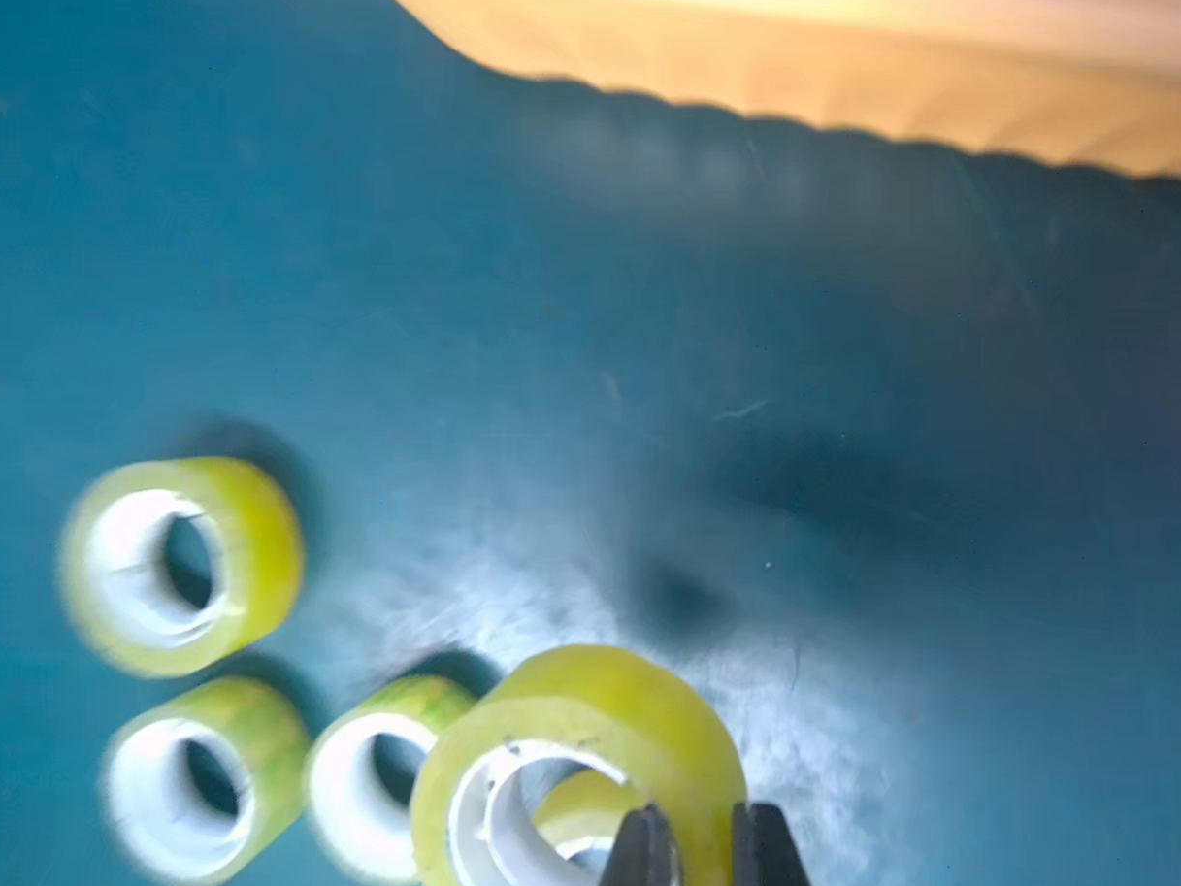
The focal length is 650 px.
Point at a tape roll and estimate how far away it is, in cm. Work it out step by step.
Pixel: (160, 634)
Endpoints: (172, 460), (190, 672)
Size in the image = √((190 - 172)² + (672 - 460)²) = 213 px
Physical size ≈ 4.7 cm
Depth = focal length · physical size / size in the image = 650 · 4.7 / 213 = 14.3 cm
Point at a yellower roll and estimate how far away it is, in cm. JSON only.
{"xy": [360, 820], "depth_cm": 15.5}
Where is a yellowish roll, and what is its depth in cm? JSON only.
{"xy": [593, 706], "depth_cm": 8.6}
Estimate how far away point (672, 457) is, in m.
0.154
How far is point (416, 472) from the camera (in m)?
0.161
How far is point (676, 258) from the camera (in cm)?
15.0
